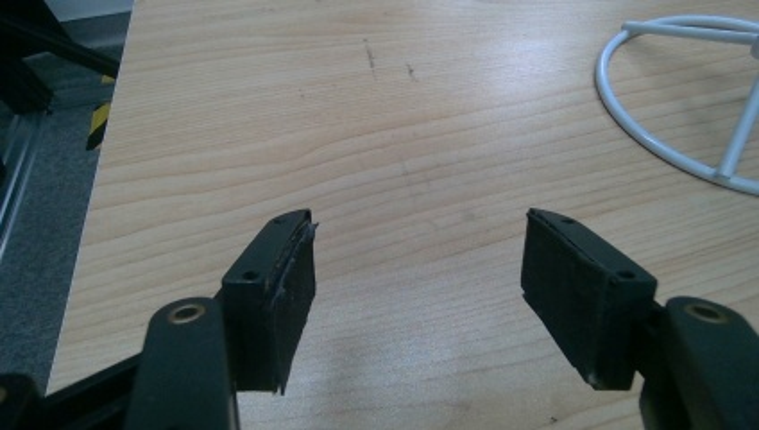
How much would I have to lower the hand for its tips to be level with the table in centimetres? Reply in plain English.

The tips are 4.2 centimeters up.

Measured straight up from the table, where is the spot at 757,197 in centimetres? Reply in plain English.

It's 0.0 centimeters up.

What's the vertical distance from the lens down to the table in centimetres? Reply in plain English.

It's 14.0 centimeters up.

